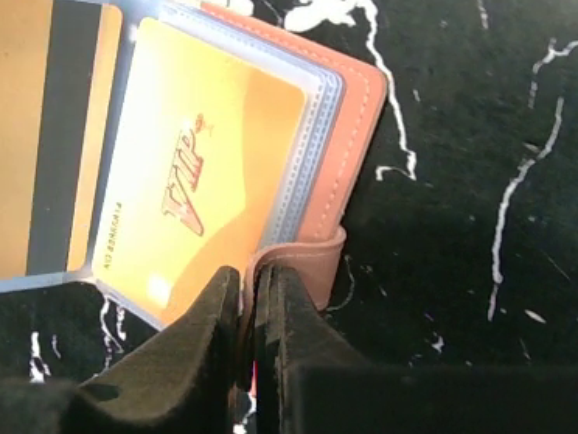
How far back from the lens is the surface at (263,86) in inches? Answer: roughly 6.0 inches
Depth reading at the surface at (536,112) in inches? Answer: roughly 5.2 inches
delta depth the surface at (165,263) vs the surface at (442,25) in inches? Answer: roughly 1.6 inches
Check whether the distance from the camera to the surface at (535,287) is below 10 inches. (Y/N) Answer: Y
Tell me how far into the scene the surface at (181,41) sits, measured from the camera. Report lengths in inches. Answer: roughly 6.3 inches
Tell me how far into the scene the surface at (282,254) sits, measured from the camera. Report lengths in inches. Answer: roughly 5.8 inches
how far away is the surface at (181,41) from the surface at (442,25)
Report lengths in inches. Answer: roughly 2.6 inches
